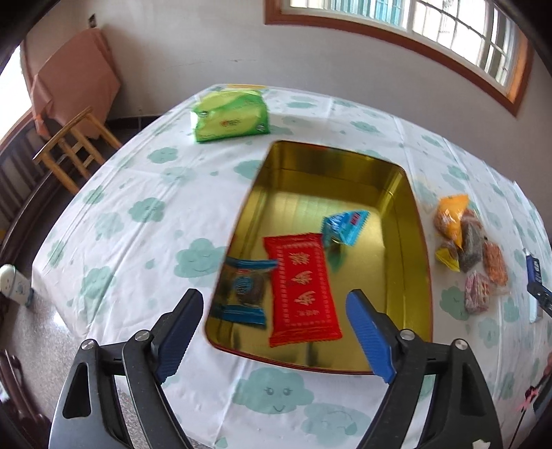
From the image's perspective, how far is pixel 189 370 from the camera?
0.150 m

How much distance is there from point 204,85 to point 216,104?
1.230 meters

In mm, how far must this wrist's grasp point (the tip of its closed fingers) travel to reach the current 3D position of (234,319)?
67

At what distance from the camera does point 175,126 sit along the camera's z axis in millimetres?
380

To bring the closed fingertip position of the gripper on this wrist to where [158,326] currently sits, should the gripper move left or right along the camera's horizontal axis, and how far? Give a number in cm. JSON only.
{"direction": "left", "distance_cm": 4.9}

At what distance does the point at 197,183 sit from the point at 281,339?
0.224 metres

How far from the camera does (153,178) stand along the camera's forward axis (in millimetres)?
287

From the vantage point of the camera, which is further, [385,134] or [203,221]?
[385,134]

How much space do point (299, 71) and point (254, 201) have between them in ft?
3.699

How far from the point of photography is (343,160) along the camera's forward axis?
249mm

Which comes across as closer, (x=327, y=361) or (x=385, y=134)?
(x=327, y=361)

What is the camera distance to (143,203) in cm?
25.8

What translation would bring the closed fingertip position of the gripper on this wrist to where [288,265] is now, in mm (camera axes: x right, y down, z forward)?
(13, -6, 63)

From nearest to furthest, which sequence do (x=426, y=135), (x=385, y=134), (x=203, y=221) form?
(x=203, y=221) < (x=385, y=134) < (x=426, y=135)

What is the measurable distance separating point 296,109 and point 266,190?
0.278m

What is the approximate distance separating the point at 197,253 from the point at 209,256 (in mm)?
15

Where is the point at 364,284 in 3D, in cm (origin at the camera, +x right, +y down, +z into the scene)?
(9.0, 5.0, 19.8)

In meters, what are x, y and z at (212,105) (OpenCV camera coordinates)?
(-0.109, -0.224, 0.309)

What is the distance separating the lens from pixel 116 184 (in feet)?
0.931

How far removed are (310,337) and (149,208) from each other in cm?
25.0

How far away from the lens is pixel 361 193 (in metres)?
0.267

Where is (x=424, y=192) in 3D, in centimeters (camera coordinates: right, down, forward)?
(24.2, -6.7, 27.6)

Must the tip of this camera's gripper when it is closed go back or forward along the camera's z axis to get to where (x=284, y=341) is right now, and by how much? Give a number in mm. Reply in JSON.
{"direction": "forward", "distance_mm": 30}

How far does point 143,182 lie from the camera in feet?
0.928

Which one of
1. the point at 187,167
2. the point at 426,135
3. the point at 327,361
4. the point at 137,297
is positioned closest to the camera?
the point at 327,361

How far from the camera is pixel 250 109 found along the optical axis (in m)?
0.306

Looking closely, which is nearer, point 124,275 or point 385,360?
point 385,360
